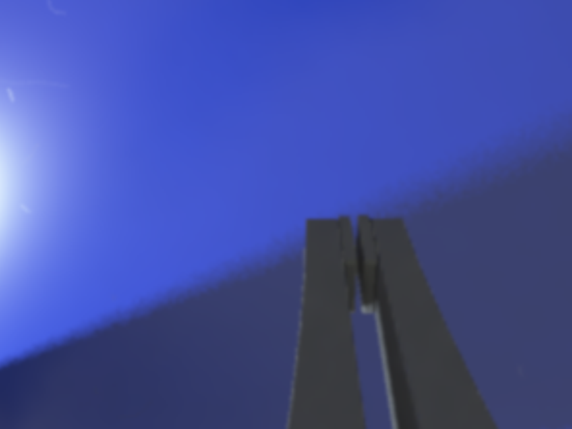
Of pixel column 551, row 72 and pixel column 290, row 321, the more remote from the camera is pixel column 290, row 321.
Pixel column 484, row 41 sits eight inches from the camera.
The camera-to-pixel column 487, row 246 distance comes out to ten inches.
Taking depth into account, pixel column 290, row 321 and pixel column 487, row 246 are three inches apart.
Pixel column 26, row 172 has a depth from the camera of nine inches.
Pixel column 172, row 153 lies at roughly nine inches from the camera.
